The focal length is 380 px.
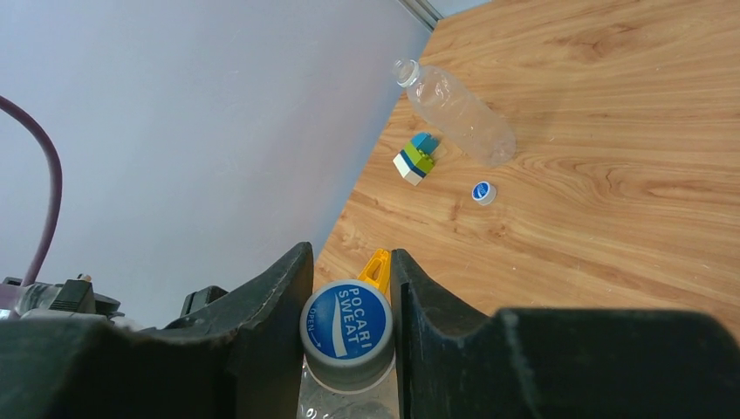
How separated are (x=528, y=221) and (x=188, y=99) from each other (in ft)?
1.98

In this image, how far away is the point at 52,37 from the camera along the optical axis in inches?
22.51

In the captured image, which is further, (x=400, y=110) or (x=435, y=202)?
(x=400, y=110)

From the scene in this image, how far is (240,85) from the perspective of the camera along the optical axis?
71.4cm

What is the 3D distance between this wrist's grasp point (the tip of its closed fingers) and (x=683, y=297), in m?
0.32

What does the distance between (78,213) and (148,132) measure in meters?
0.18

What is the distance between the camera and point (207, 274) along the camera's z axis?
741 mm

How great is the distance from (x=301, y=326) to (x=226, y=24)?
0.72m

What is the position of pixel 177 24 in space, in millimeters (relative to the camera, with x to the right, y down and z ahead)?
(-329, -320, 647)

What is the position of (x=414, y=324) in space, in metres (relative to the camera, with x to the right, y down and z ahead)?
(0.009, 0.023, 0.072)

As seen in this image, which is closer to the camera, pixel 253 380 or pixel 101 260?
pixel 253 380

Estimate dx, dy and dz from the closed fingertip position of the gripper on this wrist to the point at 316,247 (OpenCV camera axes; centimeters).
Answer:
(-10.6, 7.2, 69.1)

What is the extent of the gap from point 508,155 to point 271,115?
1.527 feet

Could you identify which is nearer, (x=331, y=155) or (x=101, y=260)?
(x=101, y=260)

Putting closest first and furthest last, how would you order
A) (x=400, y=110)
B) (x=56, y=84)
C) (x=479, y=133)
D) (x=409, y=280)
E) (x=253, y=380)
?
(x=253, y=380) < (x=409, y=280) < (x=479, y=133) < (x=56, y=84) < (x=400, y=110)

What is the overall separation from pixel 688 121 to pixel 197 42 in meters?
0.72

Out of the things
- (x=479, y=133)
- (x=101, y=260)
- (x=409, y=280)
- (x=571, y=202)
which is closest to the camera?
(x=409, y=280)

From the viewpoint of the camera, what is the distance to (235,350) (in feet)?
0.21

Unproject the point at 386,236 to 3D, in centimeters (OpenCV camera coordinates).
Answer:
(3.5, 5.1, 66.1)

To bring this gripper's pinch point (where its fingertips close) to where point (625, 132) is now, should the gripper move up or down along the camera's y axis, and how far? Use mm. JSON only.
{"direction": "up", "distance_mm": 100}

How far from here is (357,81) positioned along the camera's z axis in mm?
824

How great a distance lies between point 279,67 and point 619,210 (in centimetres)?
63.0

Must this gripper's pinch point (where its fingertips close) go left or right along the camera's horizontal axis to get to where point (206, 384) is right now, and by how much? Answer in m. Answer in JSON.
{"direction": "left", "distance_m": 0.018}

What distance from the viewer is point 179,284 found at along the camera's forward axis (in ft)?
2.36

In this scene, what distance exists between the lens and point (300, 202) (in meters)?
0.81

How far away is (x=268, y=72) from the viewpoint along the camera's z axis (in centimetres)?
73.4

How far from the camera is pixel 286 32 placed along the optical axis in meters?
0.74
